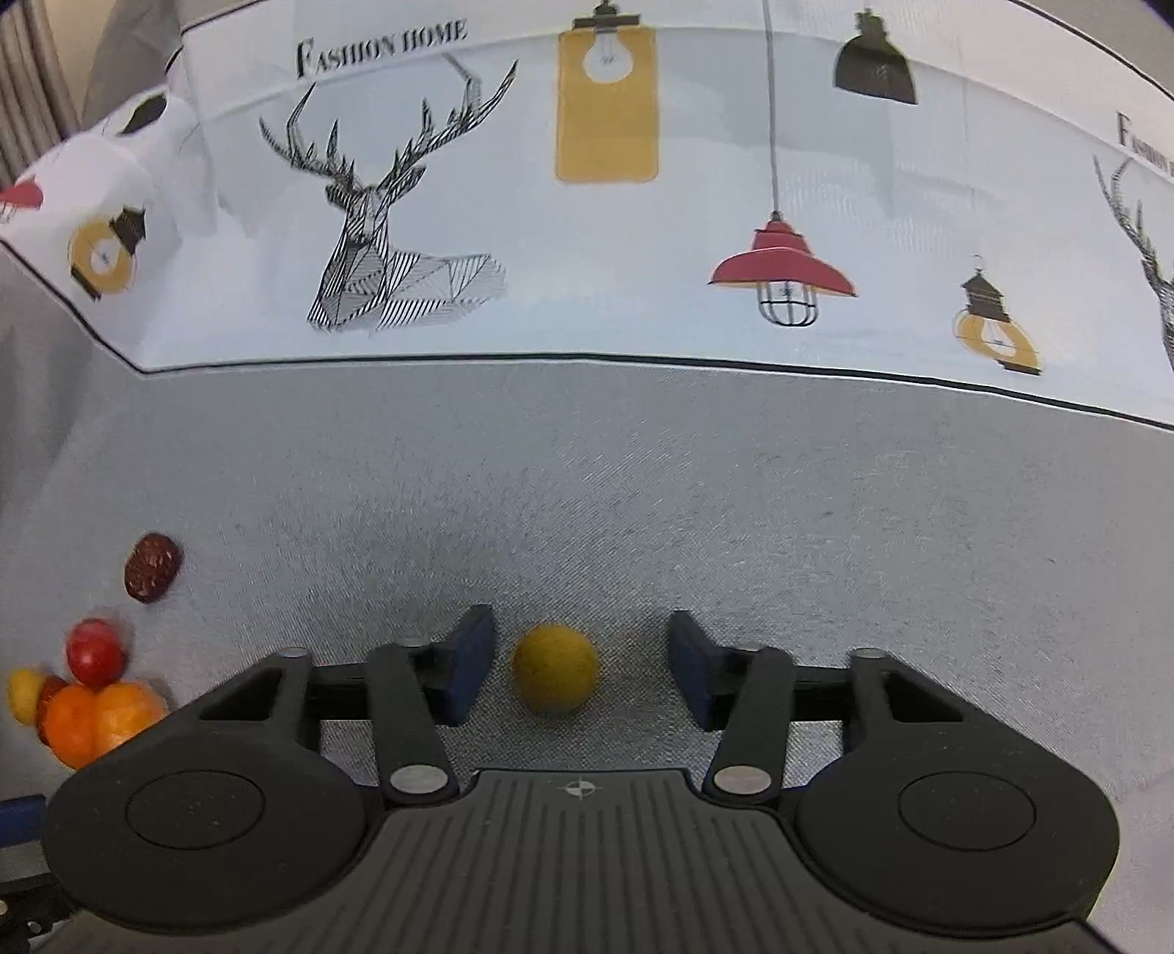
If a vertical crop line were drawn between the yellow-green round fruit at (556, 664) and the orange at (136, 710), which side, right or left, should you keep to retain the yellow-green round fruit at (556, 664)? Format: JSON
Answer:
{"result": "right"}
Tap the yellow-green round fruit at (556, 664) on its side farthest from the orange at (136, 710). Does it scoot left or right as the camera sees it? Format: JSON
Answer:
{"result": "left"}
